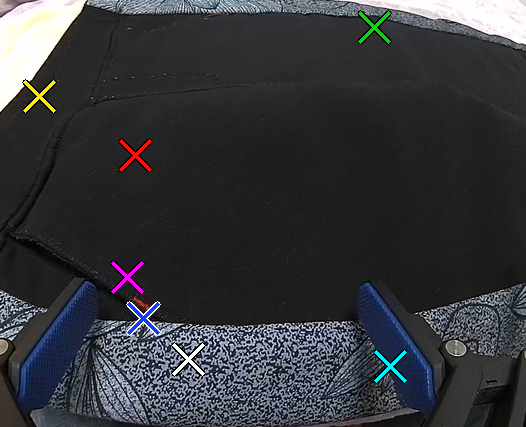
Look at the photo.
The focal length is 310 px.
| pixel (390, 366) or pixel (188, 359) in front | pixel (390, 366) |
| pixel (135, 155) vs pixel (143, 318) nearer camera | pixel (143, 318) |
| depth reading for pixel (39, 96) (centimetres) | 17 |
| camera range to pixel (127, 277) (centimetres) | 12 |
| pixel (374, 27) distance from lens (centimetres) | 24 |
